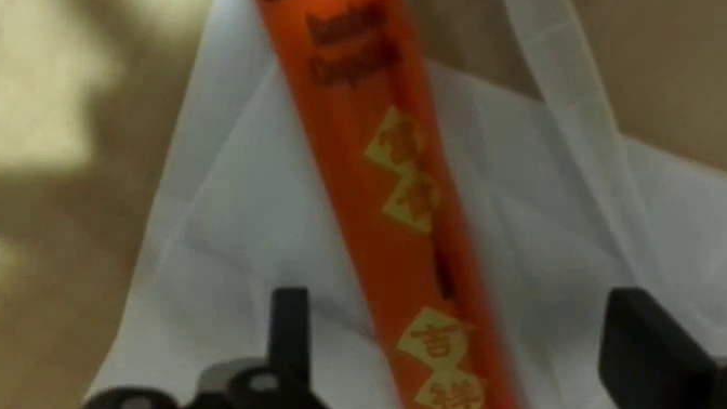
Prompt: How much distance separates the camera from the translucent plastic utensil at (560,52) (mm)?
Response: 156 millimetres

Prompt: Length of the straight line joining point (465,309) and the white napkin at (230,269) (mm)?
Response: 50 millimetres

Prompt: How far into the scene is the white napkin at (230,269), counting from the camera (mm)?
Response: 169 millimetres

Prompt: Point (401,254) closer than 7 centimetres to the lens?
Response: No

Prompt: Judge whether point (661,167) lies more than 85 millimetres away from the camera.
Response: Yes

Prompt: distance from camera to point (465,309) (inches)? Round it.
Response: 6 inches

